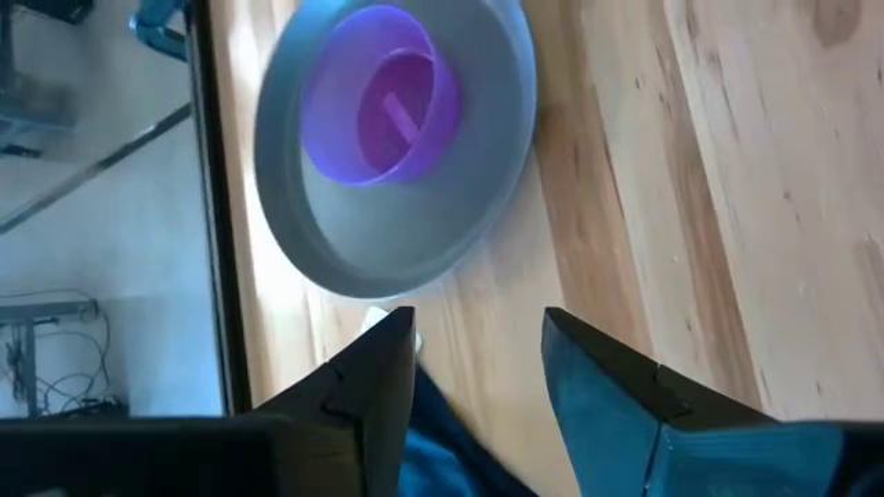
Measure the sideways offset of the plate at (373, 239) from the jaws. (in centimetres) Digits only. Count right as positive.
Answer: -6.7
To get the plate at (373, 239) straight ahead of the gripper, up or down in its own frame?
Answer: down
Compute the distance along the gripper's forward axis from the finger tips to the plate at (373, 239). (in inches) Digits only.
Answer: 9.3
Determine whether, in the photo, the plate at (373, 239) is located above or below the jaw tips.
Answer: above
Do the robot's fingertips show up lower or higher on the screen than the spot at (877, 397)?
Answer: higher
